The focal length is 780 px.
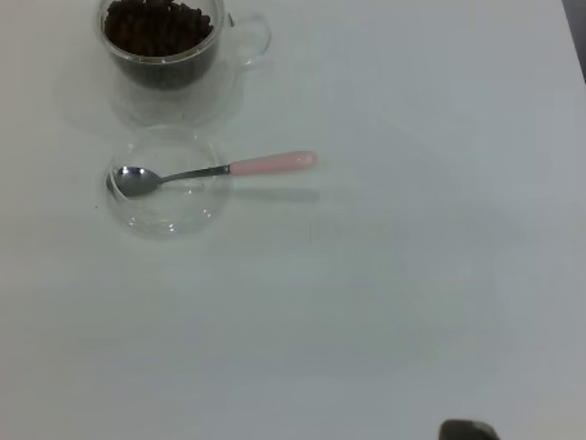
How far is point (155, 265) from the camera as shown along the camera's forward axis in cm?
52.1

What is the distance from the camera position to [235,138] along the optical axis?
577 mm

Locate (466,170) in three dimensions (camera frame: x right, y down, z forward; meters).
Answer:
(0.124, -0.035, 0.569)

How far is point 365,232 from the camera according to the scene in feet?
1.774

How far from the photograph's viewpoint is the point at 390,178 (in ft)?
1.850

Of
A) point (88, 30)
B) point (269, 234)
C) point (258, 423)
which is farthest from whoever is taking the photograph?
point (88, 30)

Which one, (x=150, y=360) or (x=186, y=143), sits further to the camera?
(x=186, y=143)

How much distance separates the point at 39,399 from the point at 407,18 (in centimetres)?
40.2

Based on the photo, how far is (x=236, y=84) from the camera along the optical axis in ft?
1.976

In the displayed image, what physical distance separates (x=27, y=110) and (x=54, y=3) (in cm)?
10.5

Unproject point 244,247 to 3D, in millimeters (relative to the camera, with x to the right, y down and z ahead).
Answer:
(-33, 18, 531)

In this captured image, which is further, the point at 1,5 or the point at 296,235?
the point at 1,5

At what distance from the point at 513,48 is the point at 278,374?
0.326m

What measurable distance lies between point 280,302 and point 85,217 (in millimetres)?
147

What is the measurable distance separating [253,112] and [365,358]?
0.207 m

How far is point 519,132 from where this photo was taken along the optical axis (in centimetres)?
58.9

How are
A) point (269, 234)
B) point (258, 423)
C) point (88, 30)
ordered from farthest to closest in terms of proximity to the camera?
point (88, 30) > point (269, 234) > point (258, 423)

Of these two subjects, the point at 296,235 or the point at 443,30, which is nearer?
the point at 296,235

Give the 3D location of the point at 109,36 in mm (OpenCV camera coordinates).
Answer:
(-122, -121, 528)

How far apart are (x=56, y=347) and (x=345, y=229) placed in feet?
0.676

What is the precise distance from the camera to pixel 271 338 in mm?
498

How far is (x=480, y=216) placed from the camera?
0.551m

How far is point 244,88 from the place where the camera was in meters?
0.600
